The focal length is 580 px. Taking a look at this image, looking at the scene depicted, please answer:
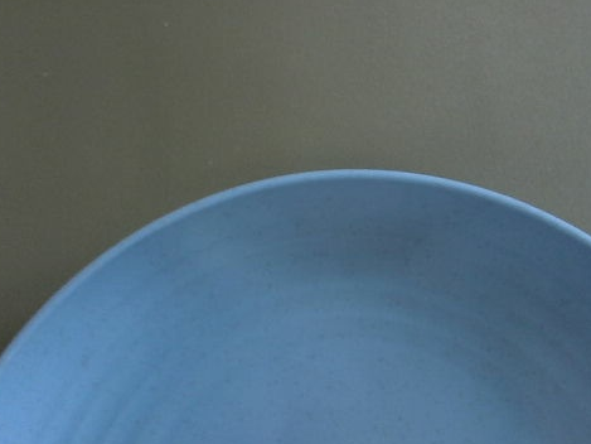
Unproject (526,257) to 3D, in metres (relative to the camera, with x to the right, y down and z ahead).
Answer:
(0.065, 0.010, 0.165)

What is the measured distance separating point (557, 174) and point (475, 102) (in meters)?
0.04

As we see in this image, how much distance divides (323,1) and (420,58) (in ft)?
0.13

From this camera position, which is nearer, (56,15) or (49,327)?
(49,327)

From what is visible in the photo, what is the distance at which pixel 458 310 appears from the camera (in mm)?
177

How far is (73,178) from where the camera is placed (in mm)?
196

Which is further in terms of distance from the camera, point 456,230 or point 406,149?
point 406,149

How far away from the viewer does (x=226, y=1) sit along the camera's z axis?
0.21 m

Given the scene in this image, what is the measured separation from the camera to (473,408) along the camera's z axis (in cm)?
17.5

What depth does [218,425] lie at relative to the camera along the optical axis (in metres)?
0.17

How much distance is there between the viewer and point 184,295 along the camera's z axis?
0.17m

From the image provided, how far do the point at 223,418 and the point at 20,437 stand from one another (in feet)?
0.18

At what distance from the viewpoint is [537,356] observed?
0.17 meters

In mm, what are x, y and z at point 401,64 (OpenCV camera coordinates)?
(37, -55, 201)

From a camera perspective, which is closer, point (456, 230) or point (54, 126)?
point (456, 230)

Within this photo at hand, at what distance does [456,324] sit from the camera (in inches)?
7.00

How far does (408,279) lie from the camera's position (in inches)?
7.01

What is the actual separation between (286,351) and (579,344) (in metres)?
0.08

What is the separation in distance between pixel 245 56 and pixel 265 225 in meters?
0.07

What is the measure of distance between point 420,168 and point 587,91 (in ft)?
0.21

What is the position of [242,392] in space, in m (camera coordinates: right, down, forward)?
(-0.016, 0.051, 0.177)
